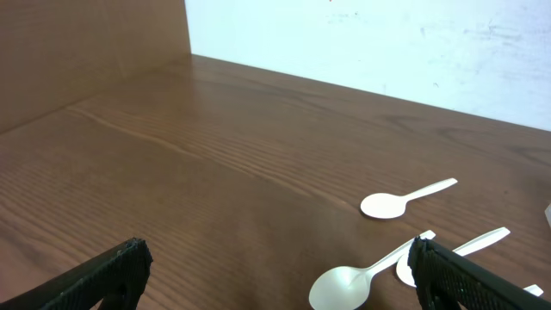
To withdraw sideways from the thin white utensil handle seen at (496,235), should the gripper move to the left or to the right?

left

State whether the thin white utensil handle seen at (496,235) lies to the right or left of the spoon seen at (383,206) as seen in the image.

right

